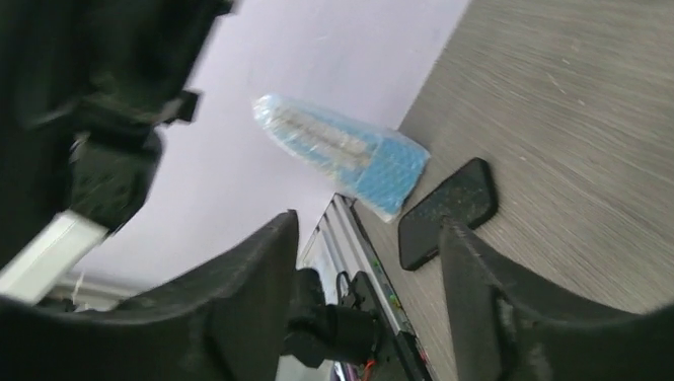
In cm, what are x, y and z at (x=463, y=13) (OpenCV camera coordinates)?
(18.2, -25.4, 60.6)

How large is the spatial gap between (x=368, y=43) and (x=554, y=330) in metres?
0.67

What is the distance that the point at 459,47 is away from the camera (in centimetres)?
58.3

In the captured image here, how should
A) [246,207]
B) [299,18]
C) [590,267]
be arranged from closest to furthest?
[590,267] < [299,18] < [246,207]

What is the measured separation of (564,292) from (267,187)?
2.285ft

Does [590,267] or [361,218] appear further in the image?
[361,218]

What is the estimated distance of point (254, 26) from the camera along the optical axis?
63.2 centimetres

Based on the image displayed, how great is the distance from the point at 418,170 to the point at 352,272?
0.19 metres

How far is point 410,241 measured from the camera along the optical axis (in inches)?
20.48

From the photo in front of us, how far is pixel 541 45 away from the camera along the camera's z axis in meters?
0.44

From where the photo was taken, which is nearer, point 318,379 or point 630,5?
point 630,5

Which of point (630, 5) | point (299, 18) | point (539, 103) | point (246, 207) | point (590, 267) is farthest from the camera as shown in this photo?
point (246, 207)

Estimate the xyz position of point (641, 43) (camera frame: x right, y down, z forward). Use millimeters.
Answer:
(249, -121, 332)

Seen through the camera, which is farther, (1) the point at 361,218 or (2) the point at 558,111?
(1) the point at 361,218

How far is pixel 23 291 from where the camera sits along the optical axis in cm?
39.5

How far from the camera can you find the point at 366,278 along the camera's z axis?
59.5 centimetres

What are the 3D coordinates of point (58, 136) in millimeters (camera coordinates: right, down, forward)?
(-84, -17, 139)

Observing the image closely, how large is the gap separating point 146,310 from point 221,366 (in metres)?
0.02

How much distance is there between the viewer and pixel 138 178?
34.5cm

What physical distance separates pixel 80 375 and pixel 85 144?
0.32 metres

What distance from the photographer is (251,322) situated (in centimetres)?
9.9

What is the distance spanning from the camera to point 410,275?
0.52 meters
